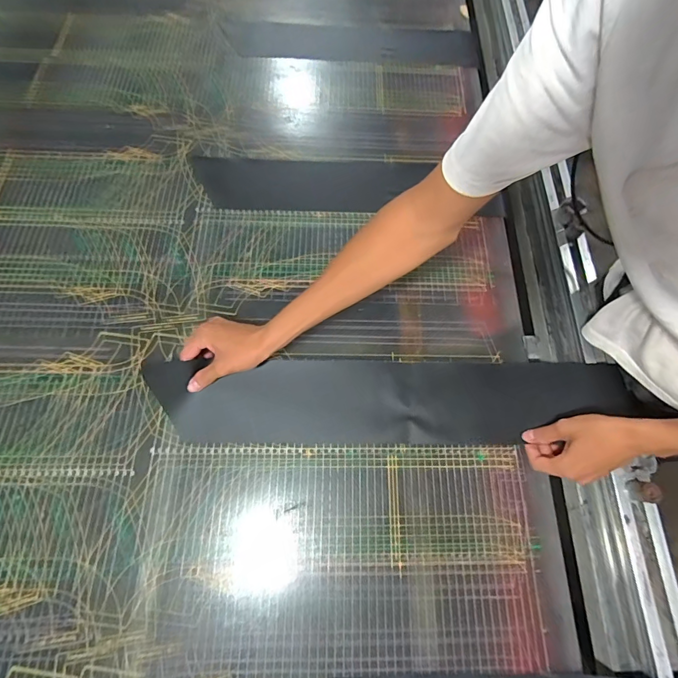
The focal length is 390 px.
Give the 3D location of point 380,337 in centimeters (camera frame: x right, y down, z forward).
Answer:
(6.5, -0.3, 58.9)

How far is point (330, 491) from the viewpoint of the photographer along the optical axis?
20.51 inches

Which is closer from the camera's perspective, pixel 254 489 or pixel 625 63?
pixel 625 63

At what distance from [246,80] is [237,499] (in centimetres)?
77.8

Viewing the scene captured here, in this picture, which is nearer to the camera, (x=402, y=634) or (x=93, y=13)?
(x=402, y=634)

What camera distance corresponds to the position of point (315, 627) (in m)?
0.47

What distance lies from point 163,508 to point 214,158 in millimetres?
576

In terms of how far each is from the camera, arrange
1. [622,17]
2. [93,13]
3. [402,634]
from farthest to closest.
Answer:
[93,13], [402,634], [622,17]

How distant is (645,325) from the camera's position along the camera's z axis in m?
0.46

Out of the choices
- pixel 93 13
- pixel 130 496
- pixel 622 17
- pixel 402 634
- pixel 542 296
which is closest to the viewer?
pixel 622 17

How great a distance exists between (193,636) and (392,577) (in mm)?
239

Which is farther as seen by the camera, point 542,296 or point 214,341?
point 542,296

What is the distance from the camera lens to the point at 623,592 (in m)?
0.48

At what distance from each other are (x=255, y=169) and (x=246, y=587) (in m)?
0.64

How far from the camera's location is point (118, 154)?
689 millimetres

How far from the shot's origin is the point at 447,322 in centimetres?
60.1

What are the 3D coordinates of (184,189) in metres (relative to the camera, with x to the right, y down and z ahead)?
(-0.267, -0.261, 0.671)

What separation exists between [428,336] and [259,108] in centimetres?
55.4

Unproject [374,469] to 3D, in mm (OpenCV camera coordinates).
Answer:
(49, 175, 530)

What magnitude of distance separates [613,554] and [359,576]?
1.063ft

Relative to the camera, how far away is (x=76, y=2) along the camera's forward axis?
0.81 metres

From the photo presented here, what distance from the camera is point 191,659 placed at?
0.47 metres

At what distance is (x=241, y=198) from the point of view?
66.7cm
